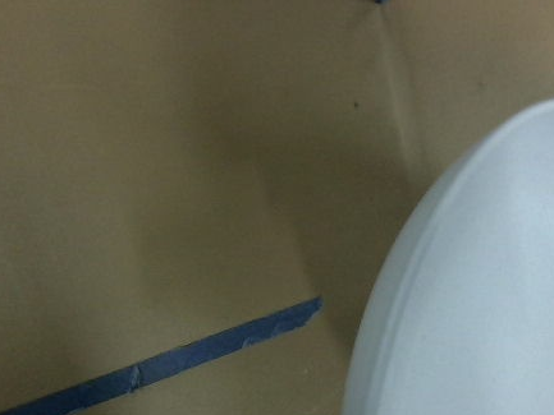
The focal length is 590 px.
hey which is further back, point x=129, y=335 or point x=412, y=303
Tell me briefly. Between point x=129, y=335 and point x=412, y=303, the object deeper in the scene is point x=129, y=335.
hey which is further back, point x=544, y=316 or point x=333, y=392
Tell me briefly. Between point x=544, y=316 and point x=333, y=392, the object deeper in the scene is point x=333, y=392.
Depth estimate for point x=248, y=376, please. Tell me briefly. Point x=248, y=376 lies at roughly 23.8 cm from the camera.
What's the camera's distance to point x=102, y=319? Tell me briefly. Looking through the camera, point x=102, y=319 is about 22.0 cm away.
Estimate how far from the lens point x=136, y=26 is. Tell me briefly. From the lens, point x=136, y=26 is about 21.5 cm away.
How far from point x=136, y=26 is point x=248, y=376? Tell me briefly. Straight-line distance, point x=248, y=376 to point x=136, y=26: 14.0 cm.
Point x=129, y=335 and point x=544, y=316: distance? Tell me briefly. Point x=129, y=335 and point x=544, y=316 sit about 15.5 cm from each other.
